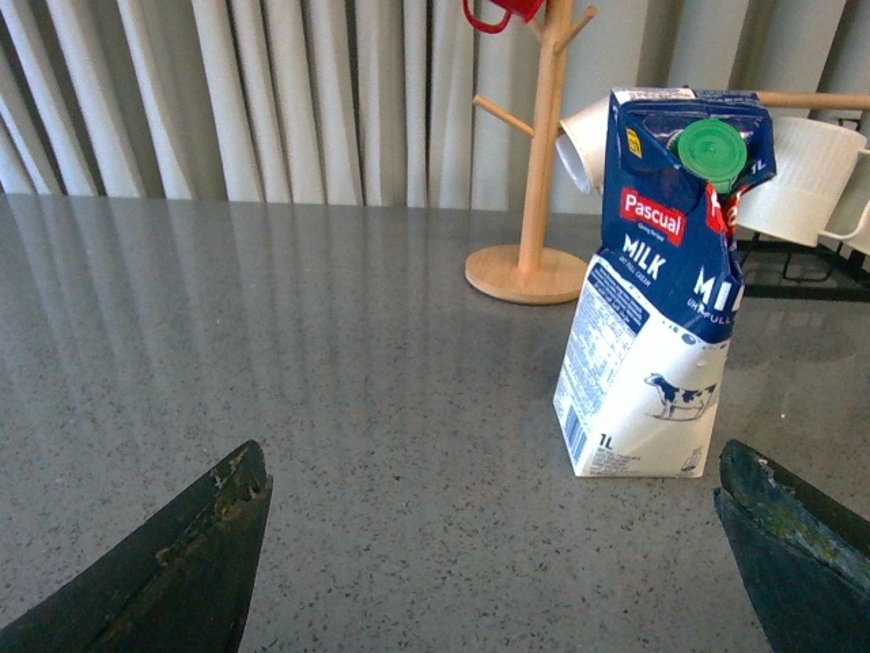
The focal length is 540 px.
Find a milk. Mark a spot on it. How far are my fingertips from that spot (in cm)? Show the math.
Where the fingertips would meet: pixel (482, 449), depth ≈ 10.2 cm
Milk: pixel (666, 286), depth ≈ 24.5 cm
Ahead = object depth - fingertip depth = 24.5 - 10.2 = 14.3 cm
Right of the fingertips ≈ 9.6 cm
Down from the fingertips ≈ -4.3 cm
Total distance = sqrt(ahead^2 + right^2 + down^2) = sqrt(14.3^2 + 9.6^2 + (-4.3)^2) = 17.8 cm
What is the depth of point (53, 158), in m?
0.72
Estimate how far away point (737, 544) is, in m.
0.09
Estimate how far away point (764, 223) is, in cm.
46.7
